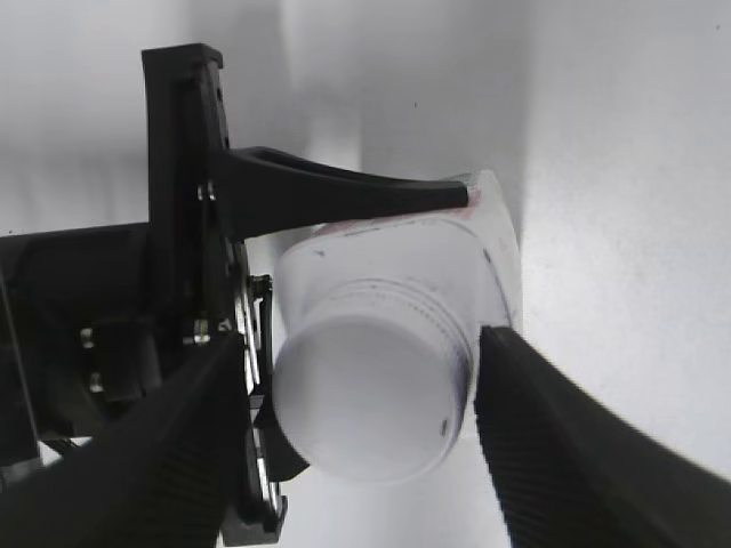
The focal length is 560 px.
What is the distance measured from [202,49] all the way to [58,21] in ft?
0.414

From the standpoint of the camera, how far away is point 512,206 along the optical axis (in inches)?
8.50

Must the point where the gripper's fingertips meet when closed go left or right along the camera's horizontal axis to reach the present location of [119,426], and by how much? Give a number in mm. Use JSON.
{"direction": "left", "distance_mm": 35}

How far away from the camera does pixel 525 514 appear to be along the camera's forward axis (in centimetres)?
9.3

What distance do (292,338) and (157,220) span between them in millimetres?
65

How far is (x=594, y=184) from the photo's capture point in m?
0.206

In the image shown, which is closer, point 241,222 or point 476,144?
point 241,222

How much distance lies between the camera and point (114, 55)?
236 mm

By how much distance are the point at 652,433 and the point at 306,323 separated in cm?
18.7

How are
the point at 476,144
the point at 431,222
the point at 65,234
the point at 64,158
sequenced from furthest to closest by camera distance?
the point at 64,158, the point at 476,144, the point at 65,234, the point at 431,222

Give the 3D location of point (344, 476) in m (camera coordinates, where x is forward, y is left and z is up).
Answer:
(0.114, 0.005, -0.045)

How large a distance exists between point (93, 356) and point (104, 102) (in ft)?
0.469

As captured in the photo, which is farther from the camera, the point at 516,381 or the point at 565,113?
the point at 565,113

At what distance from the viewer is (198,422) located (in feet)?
0.294

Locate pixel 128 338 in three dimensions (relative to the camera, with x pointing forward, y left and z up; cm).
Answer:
(14.1, 6.0, -2.1)

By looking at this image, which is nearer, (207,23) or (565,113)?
(565,113)

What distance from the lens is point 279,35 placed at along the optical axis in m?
0.216

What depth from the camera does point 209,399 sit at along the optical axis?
0.309 ft

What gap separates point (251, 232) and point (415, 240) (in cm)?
5.0

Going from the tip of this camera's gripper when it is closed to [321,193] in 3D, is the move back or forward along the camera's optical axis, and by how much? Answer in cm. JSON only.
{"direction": "forward", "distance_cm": 3.2}

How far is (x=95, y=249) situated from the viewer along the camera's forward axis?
15.2 centimetres

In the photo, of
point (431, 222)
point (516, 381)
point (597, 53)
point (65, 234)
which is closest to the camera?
point (516, 381)

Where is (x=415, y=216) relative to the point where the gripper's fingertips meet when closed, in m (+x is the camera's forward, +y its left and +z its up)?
(0.028, -0.014, 0.035)

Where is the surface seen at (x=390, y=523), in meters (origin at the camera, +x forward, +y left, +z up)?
(0.286, -0.011, -0.137)

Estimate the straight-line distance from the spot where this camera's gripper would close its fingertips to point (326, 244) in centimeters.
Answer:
3.2

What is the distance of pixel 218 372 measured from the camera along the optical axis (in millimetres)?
99

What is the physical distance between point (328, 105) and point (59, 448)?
0.149 m
